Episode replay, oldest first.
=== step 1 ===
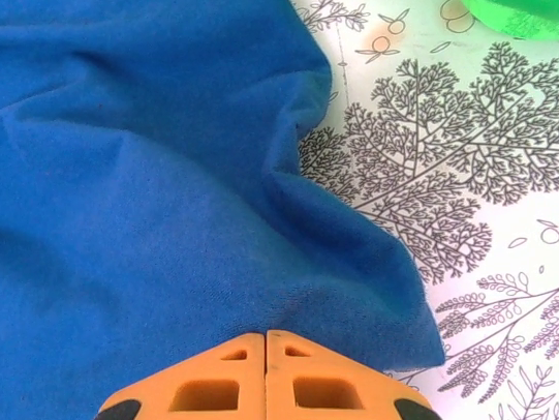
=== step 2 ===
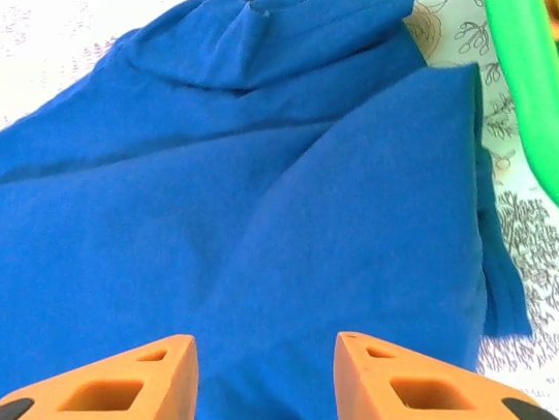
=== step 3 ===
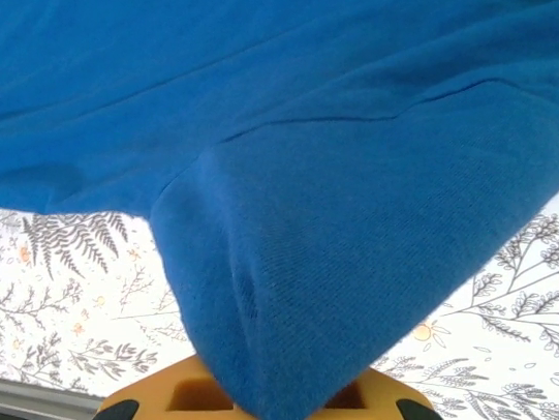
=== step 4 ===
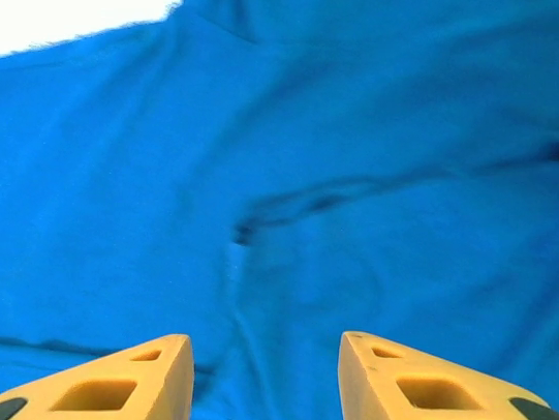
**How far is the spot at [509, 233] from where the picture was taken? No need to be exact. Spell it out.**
Sixteen centimetres.

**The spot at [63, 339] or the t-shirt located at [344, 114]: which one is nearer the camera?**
The t-shirt located at [344, 114].

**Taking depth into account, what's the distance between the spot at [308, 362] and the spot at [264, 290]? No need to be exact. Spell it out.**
Four centimetres.

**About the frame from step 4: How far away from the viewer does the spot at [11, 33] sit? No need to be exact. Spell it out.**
Twenty-six centimetres.

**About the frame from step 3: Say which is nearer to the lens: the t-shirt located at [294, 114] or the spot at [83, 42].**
The t-shirt located at [294, 114].

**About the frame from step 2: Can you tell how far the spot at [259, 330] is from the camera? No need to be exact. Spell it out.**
Twenty centimetres.

